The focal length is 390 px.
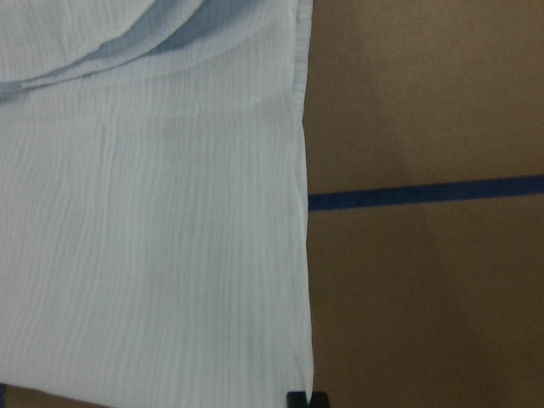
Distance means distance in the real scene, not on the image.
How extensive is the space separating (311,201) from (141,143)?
4.43 inches

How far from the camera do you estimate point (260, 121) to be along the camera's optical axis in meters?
0.23

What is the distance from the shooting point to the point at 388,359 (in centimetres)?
20.7

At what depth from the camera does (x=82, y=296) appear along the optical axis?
0.23m

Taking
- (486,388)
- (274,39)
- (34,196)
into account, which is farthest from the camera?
(34,196)

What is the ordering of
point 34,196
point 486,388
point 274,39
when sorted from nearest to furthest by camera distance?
point 486,388 → point 274,39 → point 34,196

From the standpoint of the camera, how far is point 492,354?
0.20 m

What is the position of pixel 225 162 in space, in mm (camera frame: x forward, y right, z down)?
(230, -28, -23)

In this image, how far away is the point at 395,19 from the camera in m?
0.23

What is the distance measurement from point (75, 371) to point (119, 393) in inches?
1.32

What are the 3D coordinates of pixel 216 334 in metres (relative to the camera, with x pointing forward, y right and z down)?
(0.211, -0.030, 0.071)

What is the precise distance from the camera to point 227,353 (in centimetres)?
20.6

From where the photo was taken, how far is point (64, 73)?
0.27 meters

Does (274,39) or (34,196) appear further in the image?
(34,196)

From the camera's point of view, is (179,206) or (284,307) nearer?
(284,307)

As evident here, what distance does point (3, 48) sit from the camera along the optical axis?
0.936 ft

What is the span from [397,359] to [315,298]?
0.05m

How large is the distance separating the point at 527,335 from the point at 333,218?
0.11m

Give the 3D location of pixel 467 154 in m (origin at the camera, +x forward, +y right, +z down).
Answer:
(0.210, 0.104, -0.026)

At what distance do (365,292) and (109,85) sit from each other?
20.6 cm

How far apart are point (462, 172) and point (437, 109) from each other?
0.04m

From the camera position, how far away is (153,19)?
0.26 m

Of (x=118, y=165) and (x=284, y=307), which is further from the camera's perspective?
(x=118, y=165)
